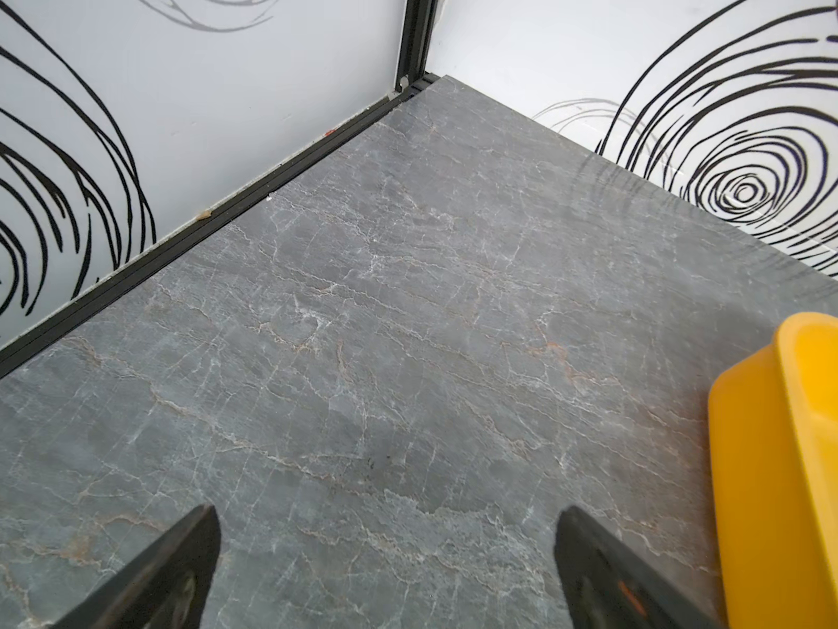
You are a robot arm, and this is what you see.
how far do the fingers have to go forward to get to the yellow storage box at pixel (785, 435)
7.9 cm
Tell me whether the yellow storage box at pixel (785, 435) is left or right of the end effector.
right
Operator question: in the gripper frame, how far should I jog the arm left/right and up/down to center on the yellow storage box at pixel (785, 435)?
21.4 cm to the right; 5.0 cm down
